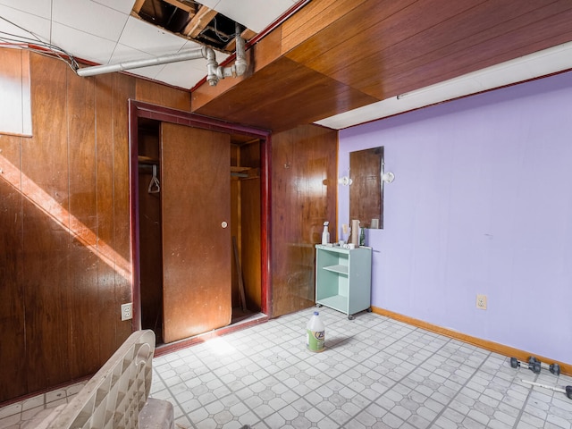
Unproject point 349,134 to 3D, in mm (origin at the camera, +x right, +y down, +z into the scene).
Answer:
(775, -983, 3367)

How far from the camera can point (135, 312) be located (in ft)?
6.82

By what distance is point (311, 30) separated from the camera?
125 centimetres

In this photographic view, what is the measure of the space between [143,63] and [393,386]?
8.56 ft

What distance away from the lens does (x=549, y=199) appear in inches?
80.2

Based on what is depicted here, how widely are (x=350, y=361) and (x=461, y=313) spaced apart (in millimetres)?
1158

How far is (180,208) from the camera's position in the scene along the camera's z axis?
231 centimetres

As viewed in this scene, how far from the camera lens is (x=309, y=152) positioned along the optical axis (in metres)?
3.23

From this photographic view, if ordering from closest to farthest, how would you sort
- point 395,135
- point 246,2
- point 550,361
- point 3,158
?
point 246,2 < point 3,158 < point 550,361 < point 395,135

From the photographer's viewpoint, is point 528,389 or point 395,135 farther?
point 395,135

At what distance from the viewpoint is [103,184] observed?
1.94m

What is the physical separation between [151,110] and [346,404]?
97.0 inches

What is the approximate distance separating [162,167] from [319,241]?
1946 millimetres

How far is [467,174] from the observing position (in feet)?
7.98

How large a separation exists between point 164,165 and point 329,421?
6.87 ft

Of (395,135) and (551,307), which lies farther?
(395,135)

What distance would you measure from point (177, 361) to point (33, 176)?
5.31 feet

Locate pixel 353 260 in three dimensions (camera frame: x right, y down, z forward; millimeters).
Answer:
(716, 488, 2904)

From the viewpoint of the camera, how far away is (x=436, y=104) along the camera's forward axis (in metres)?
2.60

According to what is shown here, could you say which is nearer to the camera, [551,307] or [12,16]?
[12,16]

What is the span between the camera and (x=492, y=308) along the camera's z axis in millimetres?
2289

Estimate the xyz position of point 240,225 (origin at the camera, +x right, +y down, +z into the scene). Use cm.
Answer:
(-56, 14, 340)

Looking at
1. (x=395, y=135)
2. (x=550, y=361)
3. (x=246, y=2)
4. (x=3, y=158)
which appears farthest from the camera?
(x=395, y=135)
